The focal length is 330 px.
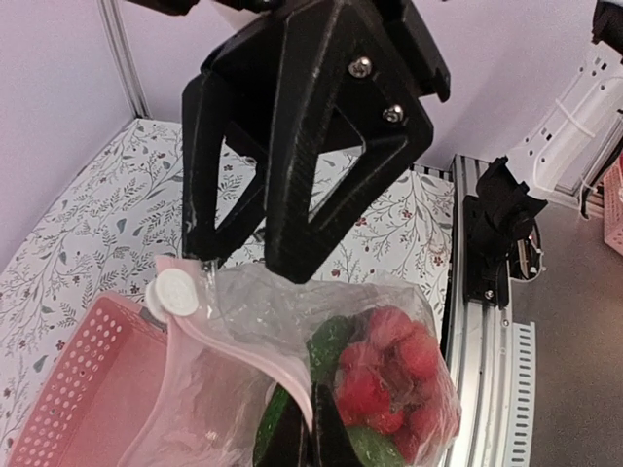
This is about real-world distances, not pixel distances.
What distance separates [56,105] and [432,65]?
686 mm

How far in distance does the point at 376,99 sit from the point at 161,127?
67.7 cm

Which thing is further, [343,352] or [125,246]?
[125,246]

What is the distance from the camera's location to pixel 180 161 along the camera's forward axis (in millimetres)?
580

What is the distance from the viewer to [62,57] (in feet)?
1.518

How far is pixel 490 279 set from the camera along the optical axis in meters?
0.410

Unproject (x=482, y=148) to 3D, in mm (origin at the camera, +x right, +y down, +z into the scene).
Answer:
(335, -156, 567)

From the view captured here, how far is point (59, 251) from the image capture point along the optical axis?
45.0 centimetres

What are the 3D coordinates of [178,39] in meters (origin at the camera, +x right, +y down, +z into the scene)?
(-0.260, -0.379, 0.555)

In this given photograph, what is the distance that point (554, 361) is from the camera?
34.1 centimetres

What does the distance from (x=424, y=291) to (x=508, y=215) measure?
0.485 ft

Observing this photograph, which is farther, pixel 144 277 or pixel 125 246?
pixel 125 246

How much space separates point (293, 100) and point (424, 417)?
248 mm

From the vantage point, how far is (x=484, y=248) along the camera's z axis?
426 millimetres

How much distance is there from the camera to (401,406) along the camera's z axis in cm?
22.7

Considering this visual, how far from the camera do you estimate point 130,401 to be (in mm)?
317

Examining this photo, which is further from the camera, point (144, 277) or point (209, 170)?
point (144, 277)
